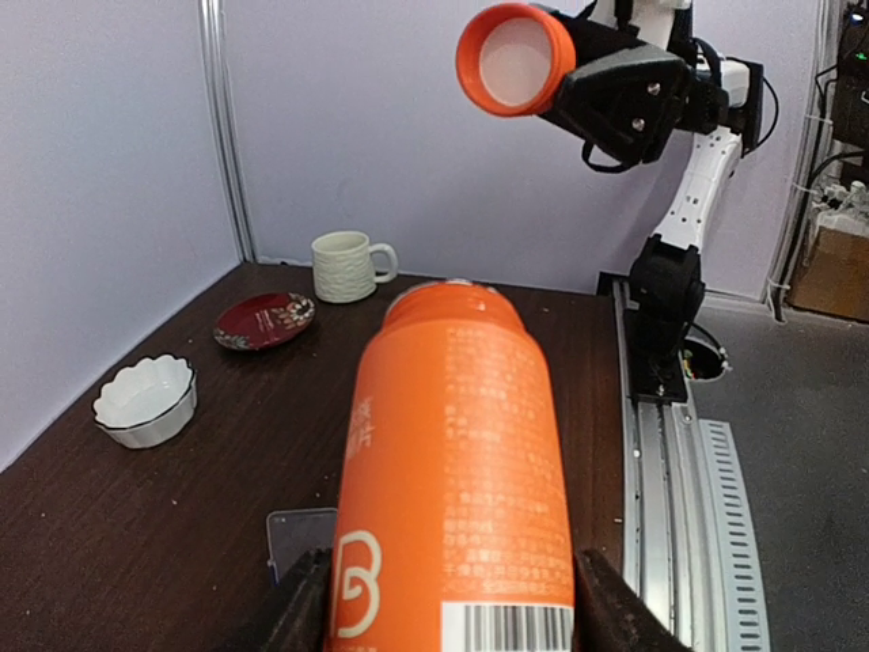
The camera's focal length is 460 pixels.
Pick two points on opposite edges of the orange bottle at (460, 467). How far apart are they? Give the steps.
True span ≈ 4.6 cm
Endpoints: (344, 467), (561, 467)
Span in the image = 561 - 344 = 217 px
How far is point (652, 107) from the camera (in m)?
0.19
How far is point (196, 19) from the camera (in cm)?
62.1
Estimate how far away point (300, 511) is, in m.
0.37
